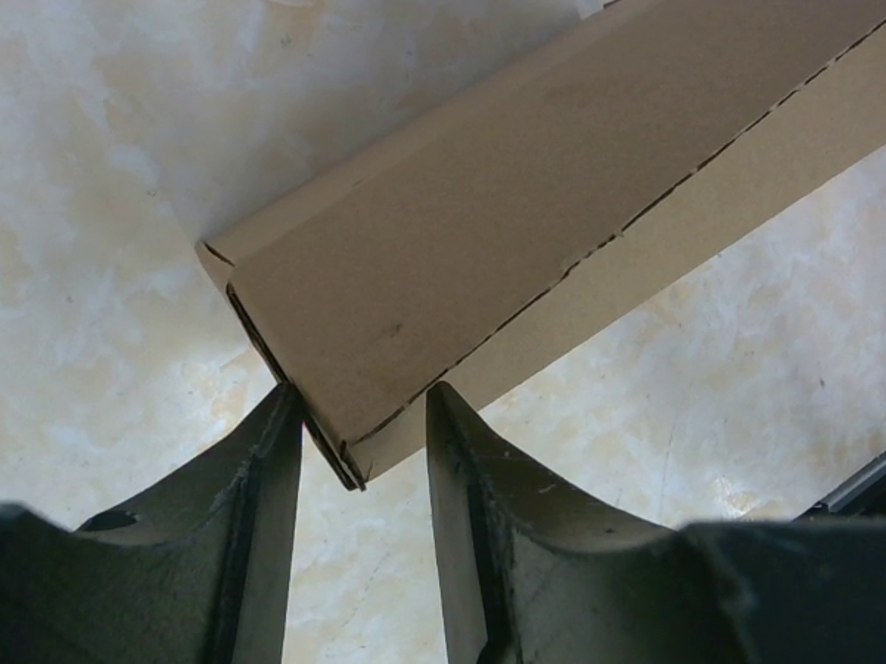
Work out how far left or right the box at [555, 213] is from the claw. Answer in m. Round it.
0.05 right

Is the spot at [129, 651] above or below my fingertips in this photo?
below

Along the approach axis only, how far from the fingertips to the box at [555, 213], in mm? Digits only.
40

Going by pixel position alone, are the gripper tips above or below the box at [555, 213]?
below

